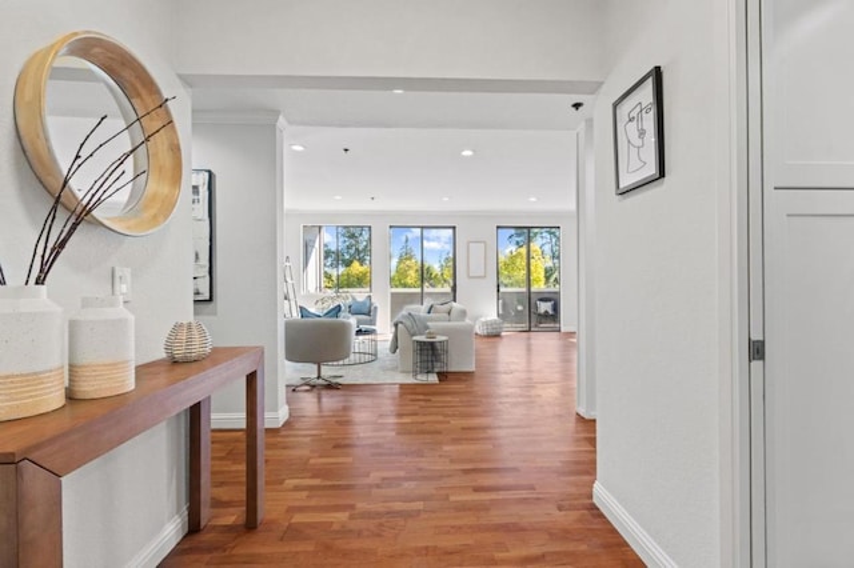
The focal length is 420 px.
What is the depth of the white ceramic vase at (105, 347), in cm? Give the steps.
Opposite edges: (101, 297), (101, 398)
Physical size ~ 28.0 cm
Size in the image = 398 - 297 = 101 px
Depth = focal length * physical size / size in the image = 420 * 28.0 / 101 = 116.4 cm
